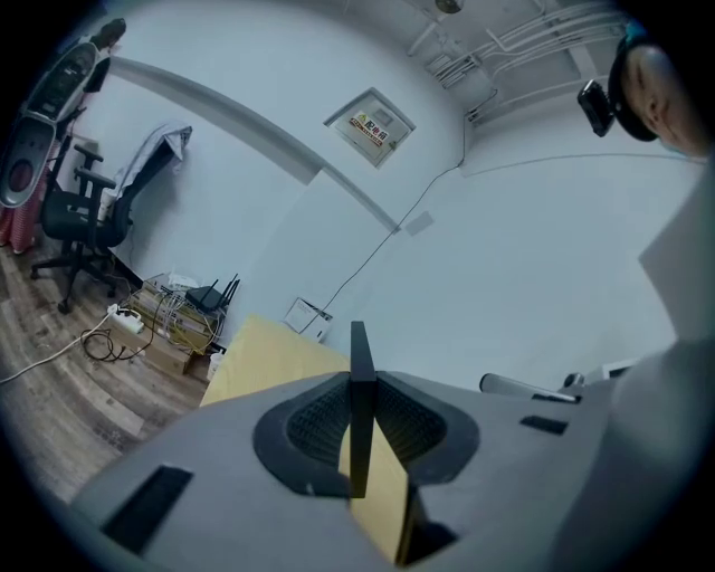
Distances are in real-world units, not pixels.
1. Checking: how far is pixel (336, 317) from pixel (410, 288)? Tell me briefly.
It comes to 21.9 inches.
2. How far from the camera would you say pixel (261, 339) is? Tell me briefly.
Around 14.4 inches.
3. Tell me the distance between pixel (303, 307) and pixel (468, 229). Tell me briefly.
I get 42.3 inches.
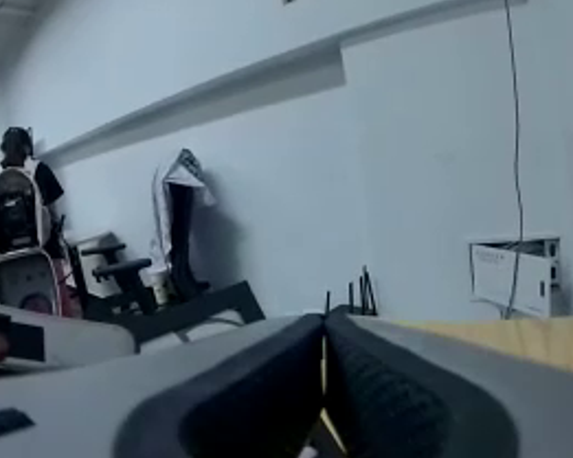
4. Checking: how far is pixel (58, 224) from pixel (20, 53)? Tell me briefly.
It comes to 117.2 inches.
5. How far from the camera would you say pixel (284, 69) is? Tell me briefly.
Around 51.0 inches.
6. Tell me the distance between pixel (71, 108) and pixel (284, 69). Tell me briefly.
I get 75.7 inches.
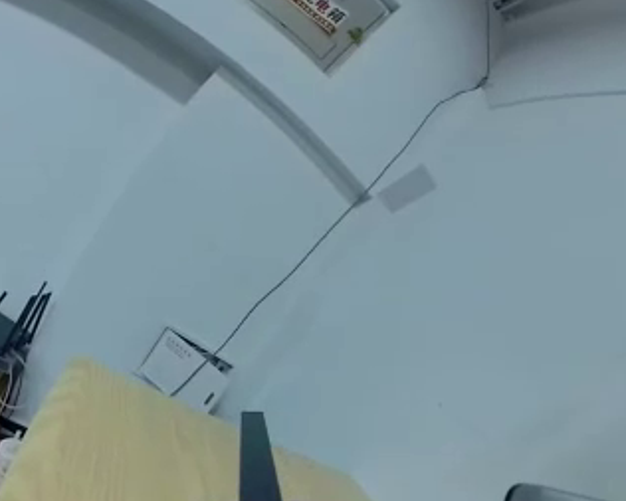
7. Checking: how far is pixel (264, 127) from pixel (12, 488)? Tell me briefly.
It comes to 40.8 inches.
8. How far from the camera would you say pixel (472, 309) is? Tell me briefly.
Around 26.7 inches.
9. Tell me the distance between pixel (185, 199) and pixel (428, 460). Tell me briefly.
I get 36.2 inches.
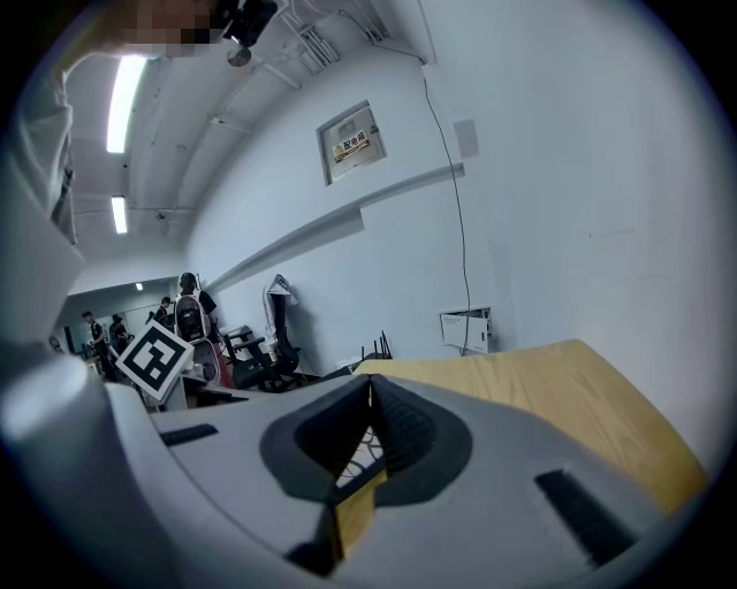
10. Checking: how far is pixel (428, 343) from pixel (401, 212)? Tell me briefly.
It comes to 31.7 inches.
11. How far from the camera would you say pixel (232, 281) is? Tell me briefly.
Around 81.6 inches.
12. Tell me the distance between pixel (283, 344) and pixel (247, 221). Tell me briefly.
I get 51.4 inches.
